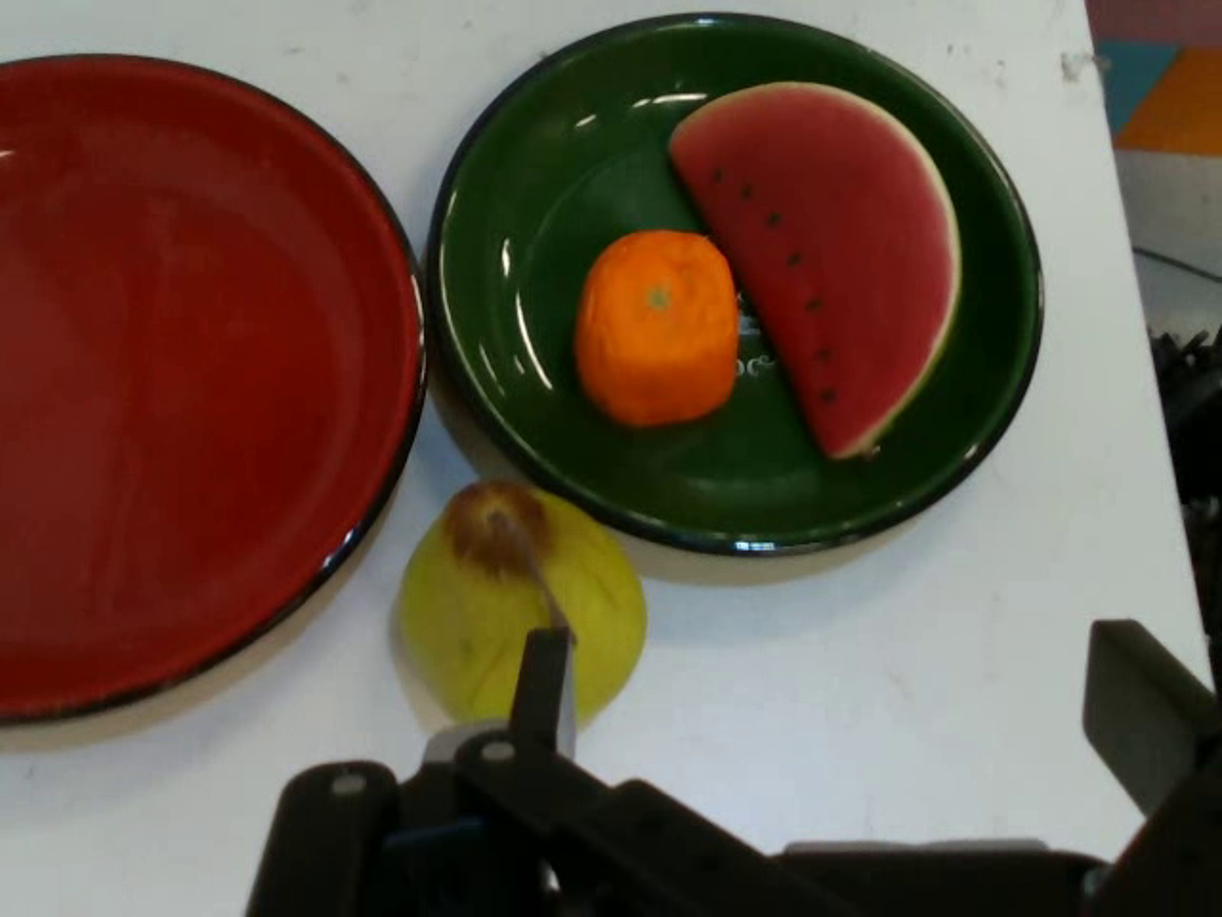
Between the orange at pixel column 655, row 344 and the watermelon slice, which one is actually bigger? Answer in JSON.
Answer:
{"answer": "watermelon slice"}
The watermelon slice is where the red plate at pixel column 214, row 354 has to end up. Which way does it move, left or right? Answer in JSON.
Answer:
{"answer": "right"}
If the green plate at pixel column 562, row 170 had to go to where the watermelon slice at pixel column 821, row 199 is, what would the move be in the camera's left/right, up/down and forward/back directions? I need it in cm. Use signs: + is left and down and forward. Answer in JSON.
Answer:
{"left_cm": -9.7, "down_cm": 1.9, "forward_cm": -3.3}
